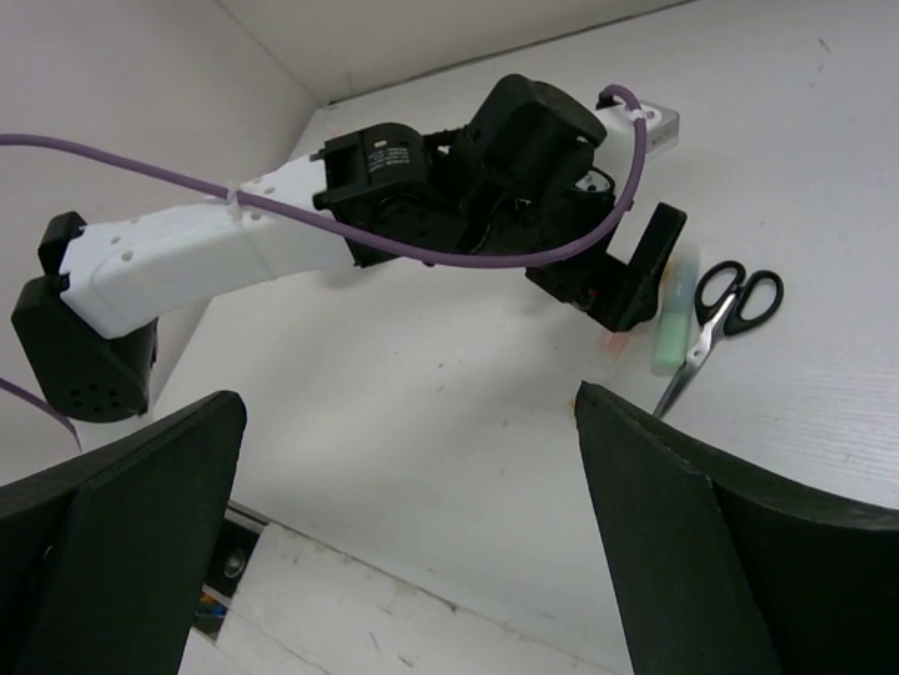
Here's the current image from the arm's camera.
the green highlighter distance (gripper tips): 39.3 cm
